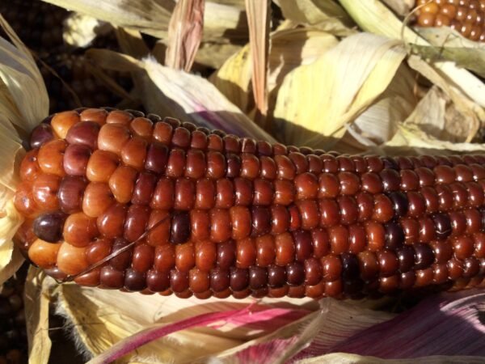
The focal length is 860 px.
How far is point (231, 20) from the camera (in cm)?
26.9
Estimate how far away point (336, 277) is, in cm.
21.1
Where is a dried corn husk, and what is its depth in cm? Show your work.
Position in the image: (181, 95)
Edges: (89, 51), (273, 140)
Apparent span = √((273 − 89)² + (140 − 51)²) = 204 px
Actual span ≈ 5.8 cm
Distance from the camera = focal length × actual span / apparent span = 860 × 5.8 / 204 = 24.5 cm
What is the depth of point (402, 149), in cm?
25.0
